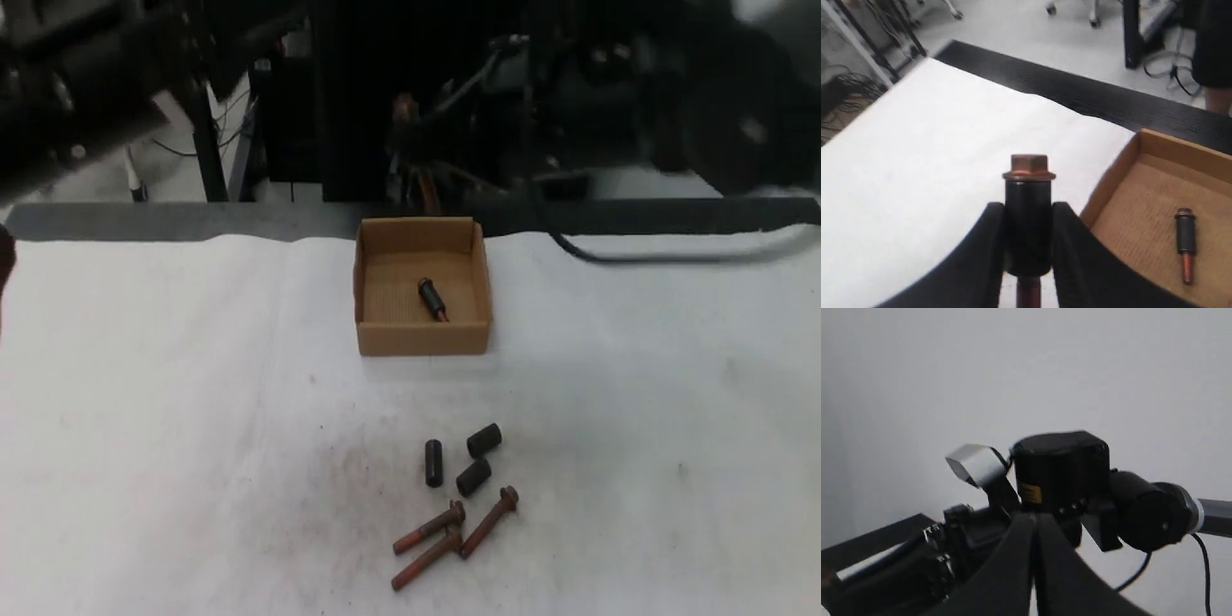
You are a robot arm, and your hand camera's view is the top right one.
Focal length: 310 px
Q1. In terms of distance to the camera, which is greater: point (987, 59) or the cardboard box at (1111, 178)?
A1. Point (987, 59).

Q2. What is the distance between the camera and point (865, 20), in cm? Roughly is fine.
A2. 206 cm.

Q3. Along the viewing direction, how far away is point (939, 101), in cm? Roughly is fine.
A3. 61 cm.

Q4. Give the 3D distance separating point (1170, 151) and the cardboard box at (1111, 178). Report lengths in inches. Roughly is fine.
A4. 3 in.

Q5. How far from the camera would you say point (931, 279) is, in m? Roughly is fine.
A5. 0.07 m.

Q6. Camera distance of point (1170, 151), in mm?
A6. 373 mm.

